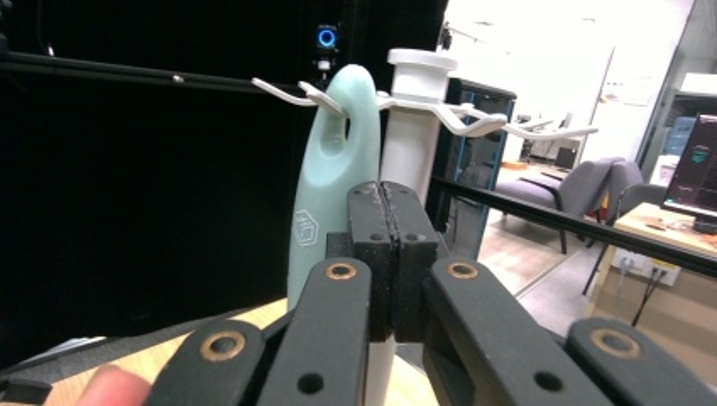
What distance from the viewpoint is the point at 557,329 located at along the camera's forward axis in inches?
73.57

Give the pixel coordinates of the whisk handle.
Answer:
(327, 193)

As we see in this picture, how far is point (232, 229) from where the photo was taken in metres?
1.329

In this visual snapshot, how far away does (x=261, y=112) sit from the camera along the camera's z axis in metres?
1.259

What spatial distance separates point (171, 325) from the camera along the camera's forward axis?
1.306 m

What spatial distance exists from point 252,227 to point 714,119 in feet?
5.404

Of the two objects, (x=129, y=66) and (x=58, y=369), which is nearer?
(x=129, y=66)

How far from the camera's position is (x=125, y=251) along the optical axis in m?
1.117

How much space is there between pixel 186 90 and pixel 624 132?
13.192ft

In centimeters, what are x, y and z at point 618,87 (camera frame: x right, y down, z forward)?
(256.7, -113.9, 359.1)

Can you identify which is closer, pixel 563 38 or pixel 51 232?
pixel 51 232

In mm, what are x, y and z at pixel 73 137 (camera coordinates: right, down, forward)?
(-733, -167, 941)

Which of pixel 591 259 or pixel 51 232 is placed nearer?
pixel 51 232

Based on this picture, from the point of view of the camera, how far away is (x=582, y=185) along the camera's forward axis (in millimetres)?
2863

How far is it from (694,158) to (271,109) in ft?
4.904

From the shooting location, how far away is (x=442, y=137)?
138.9cm

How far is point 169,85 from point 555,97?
4.524 meters

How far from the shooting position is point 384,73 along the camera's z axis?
141.3 cm
